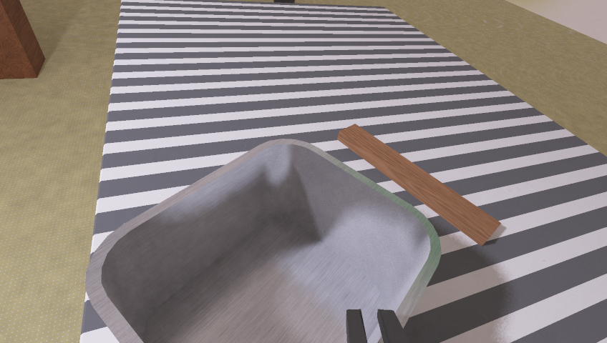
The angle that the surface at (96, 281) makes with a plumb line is 90 deg.
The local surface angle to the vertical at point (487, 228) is 90 deg.
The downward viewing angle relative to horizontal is 43 deg.
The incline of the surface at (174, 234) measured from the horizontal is 90 deg.
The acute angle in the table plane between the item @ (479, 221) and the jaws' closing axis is 47 deg.
